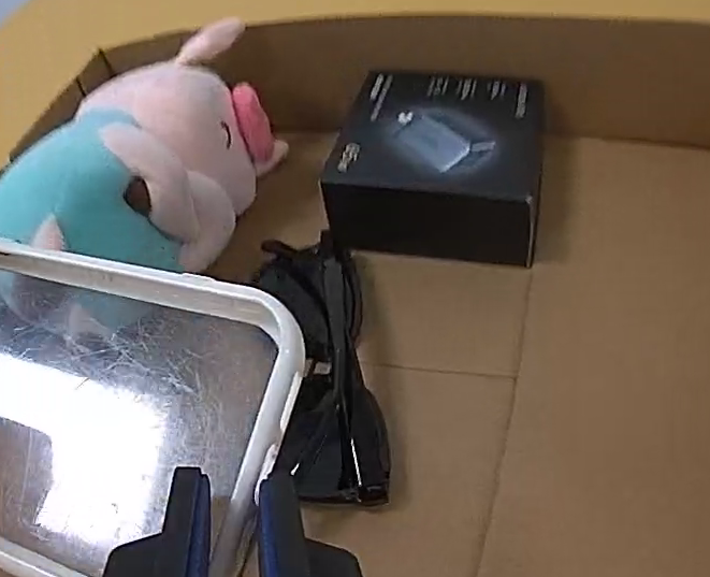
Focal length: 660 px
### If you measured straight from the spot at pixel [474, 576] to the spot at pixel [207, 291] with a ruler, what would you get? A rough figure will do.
6 in

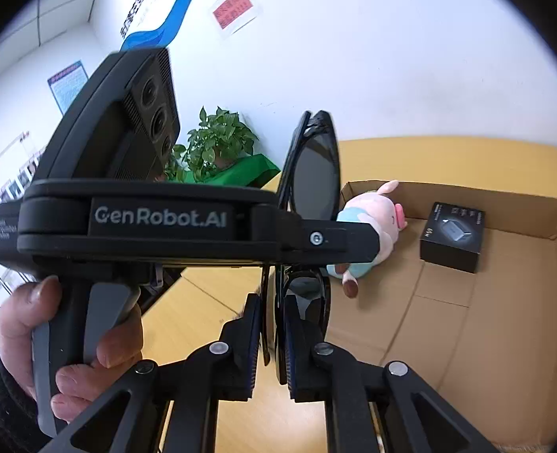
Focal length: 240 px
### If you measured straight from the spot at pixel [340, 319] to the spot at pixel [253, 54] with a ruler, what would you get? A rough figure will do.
42 in

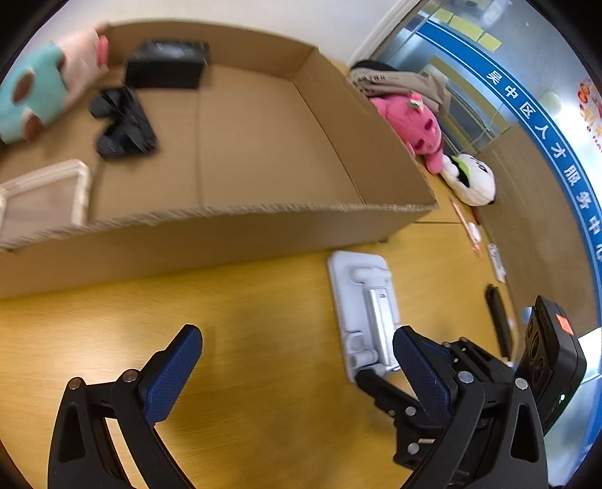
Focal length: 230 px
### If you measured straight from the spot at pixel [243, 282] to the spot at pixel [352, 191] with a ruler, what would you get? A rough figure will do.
7 in

